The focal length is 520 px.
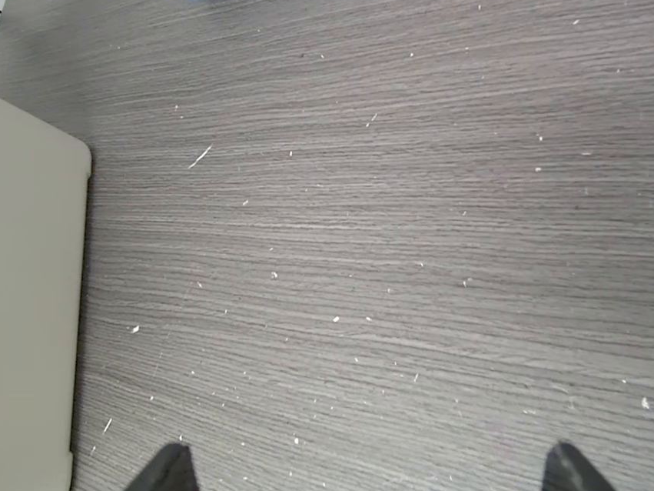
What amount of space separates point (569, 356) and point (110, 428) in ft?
0.961

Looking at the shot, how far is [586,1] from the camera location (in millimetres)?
230

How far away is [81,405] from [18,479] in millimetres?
54

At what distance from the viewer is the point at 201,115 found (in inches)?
15.21

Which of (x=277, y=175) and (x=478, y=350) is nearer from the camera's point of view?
(x=478, y=350)

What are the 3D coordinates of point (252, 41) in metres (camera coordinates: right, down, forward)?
(-0.054, -0.141, 0.372)

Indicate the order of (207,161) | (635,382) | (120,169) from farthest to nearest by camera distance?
(120,169), (207,161), (635,382)

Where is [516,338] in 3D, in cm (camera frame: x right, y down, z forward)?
(8.3, 3.6, 22.4)

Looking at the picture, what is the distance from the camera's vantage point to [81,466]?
1.236 ft

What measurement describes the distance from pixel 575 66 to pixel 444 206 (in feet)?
0.293

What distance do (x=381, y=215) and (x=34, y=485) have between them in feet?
0.866

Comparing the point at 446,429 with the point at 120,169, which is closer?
the point at 446,429

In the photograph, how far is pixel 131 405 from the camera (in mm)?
361

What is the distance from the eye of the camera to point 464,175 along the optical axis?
9.95 inches

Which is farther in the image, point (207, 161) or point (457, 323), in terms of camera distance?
point (207, 161)

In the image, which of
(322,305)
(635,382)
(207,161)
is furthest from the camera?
(207,161)

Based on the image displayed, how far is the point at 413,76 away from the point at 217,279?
0.553 feet

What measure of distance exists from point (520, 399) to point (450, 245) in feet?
0.232

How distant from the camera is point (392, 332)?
0.260m

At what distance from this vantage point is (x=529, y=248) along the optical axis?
8.95 inches

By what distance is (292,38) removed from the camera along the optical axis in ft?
1.138

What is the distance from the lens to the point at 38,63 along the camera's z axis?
575 millimetres

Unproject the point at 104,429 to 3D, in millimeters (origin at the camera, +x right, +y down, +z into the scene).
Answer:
(-143, 108, 372)
